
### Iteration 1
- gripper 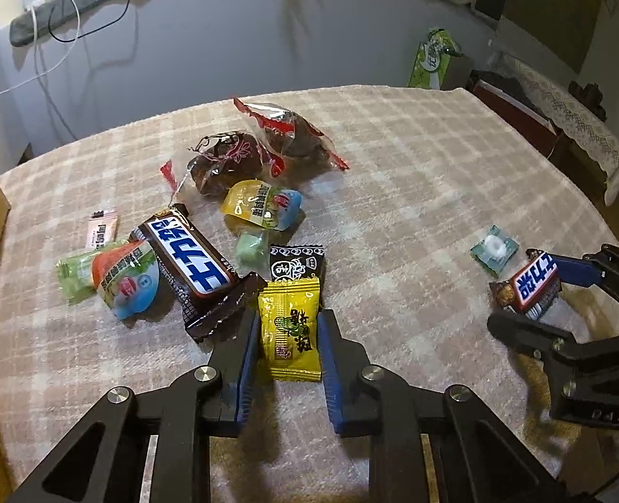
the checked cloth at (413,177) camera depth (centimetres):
21.5
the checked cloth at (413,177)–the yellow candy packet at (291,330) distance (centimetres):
16.2
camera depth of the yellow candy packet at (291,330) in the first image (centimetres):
11.6

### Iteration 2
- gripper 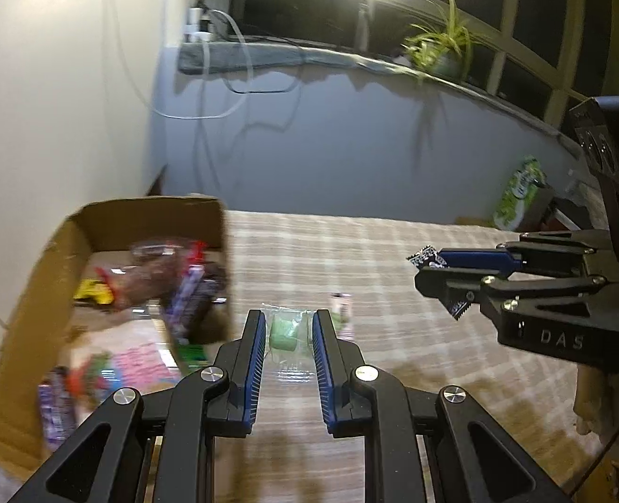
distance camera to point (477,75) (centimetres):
128.4
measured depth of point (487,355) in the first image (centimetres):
12.9
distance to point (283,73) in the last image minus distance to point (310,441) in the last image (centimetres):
41.4

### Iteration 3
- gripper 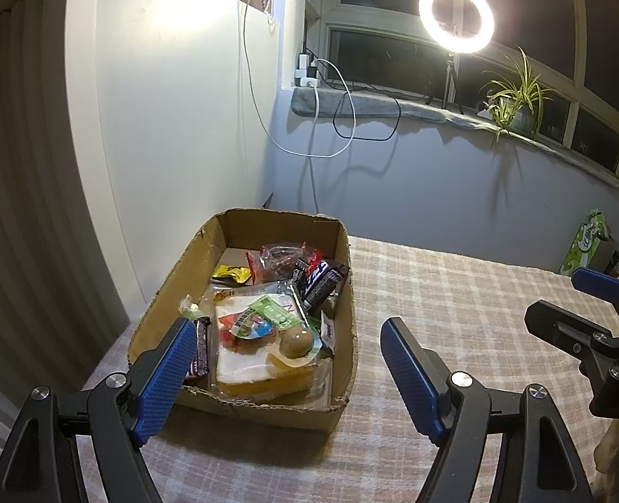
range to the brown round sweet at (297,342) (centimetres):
22.1
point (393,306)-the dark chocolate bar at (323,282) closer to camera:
dark chocolate bar at (323,282)
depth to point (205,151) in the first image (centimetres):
16.1
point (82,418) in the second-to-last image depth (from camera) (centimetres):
11.5
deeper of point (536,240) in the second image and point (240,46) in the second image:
point (240,46) in the second image
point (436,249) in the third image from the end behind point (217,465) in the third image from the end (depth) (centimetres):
8.3
